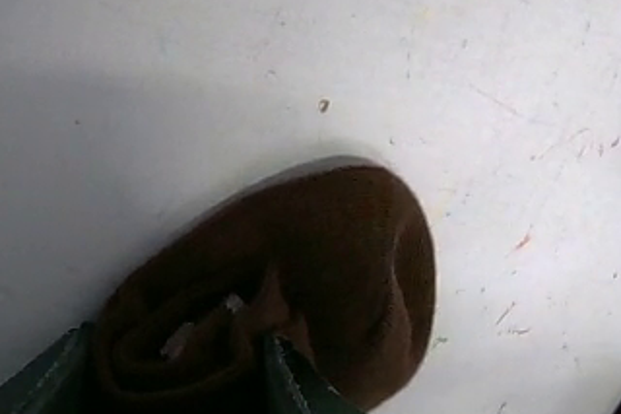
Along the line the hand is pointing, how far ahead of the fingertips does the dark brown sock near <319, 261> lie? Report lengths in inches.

Counting only the direction the gripper points, the dark brown sock near <319, 261> is ahead of the jaw tips by 0.8 inches.

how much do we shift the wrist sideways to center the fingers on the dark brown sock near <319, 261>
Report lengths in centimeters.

Lining my fingers up with the dark brown sock near <319, 261> takes a sideways move of 2.9 centimeters right.

